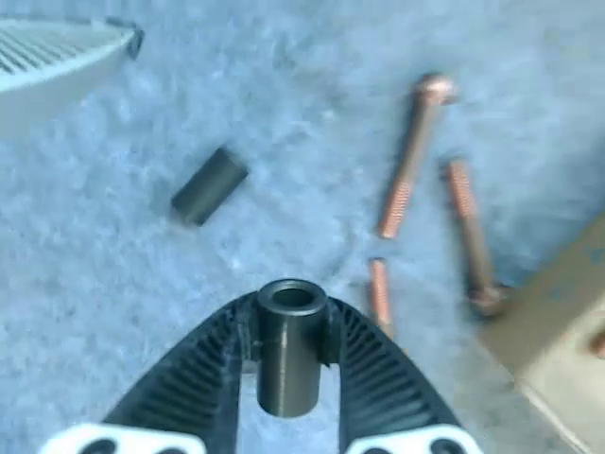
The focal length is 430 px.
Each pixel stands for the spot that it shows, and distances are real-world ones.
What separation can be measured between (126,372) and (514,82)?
0.754 feet

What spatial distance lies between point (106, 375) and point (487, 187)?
8.10 inches

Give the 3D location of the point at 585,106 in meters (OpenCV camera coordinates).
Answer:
(0.125, -0.056, 0.196)

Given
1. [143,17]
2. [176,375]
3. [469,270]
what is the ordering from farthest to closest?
[469,270], [143,17], [176,375]

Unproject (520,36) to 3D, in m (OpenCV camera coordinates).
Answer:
(0.092, -0.085, 0.191)

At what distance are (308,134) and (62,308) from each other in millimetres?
144

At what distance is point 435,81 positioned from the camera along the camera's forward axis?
182mm

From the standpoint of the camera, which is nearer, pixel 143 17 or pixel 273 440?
pixel 143 17

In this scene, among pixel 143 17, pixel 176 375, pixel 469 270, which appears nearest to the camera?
pixel 176 375

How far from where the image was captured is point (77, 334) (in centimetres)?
20.8

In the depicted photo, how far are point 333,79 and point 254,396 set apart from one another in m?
0.158

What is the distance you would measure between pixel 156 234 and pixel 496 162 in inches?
6.42

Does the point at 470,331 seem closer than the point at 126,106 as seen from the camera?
No

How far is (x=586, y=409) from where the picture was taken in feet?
0.713

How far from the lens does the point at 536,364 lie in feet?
0.539

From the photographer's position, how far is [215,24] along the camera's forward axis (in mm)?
187

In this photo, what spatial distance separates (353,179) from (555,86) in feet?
0.330

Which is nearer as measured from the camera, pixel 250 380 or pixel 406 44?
pixel 406 44

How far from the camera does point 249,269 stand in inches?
8.08

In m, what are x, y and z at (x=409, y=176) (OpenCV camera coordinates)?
(0.043, -0.023, 0.192)

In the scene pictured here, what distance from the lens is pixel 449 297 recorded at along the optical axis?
209mm

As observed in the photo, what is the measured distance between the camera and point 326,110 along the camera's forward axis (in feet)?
0.637

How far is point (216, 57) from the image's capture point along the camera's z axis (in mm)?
189
